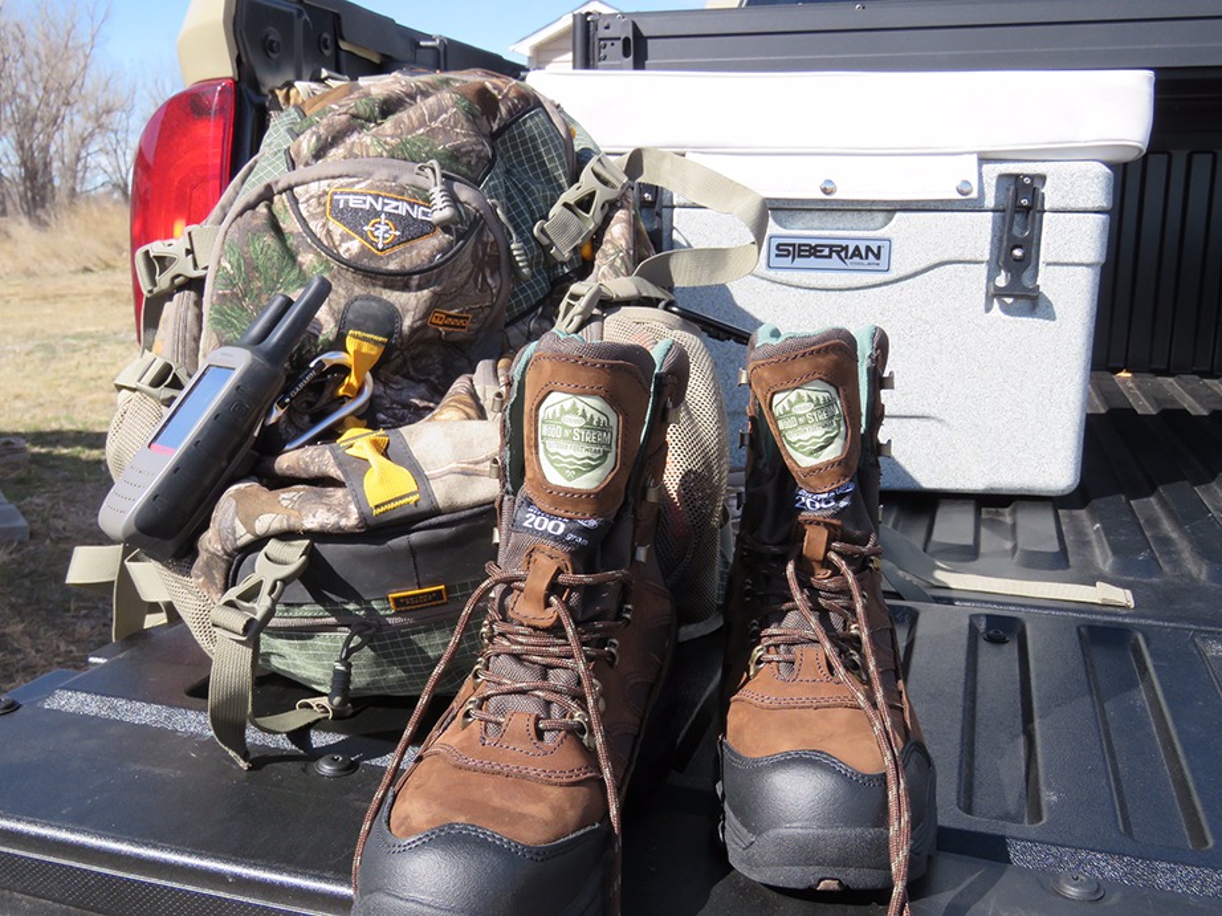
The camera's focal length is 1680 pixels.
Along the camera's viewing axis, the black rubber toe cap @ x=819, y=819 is 0.98 metres out.
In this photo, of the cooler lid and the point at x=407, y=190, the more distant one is the cooler lid.
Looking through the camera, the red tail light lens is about 1.42 metres away.
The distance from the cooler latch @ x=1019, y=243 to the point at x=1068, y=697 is 0.46 metres.
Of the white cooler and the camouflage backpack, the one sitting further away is the white cooler.
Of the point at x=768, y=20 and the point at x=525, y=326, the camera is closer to the point at x=525, y=326.
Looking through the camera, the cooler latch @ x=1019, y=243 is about 1.47 metres away.
